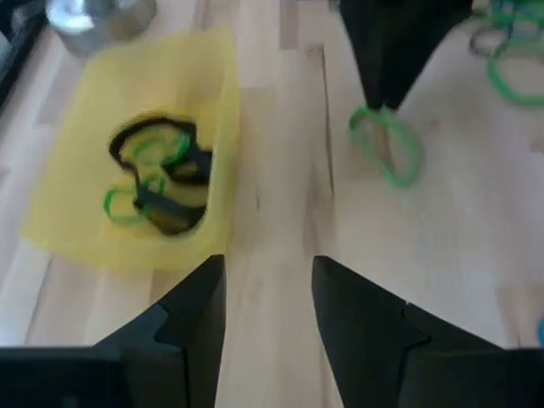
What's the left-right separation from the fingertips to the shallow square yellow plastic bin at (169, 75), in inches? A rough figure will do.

3 left

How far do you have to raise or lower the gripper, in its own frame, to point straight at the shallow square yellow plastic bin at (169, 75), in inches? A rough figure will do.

2 up

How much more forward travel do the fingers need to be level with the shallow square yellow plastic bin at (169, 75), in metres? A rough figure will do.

0.25

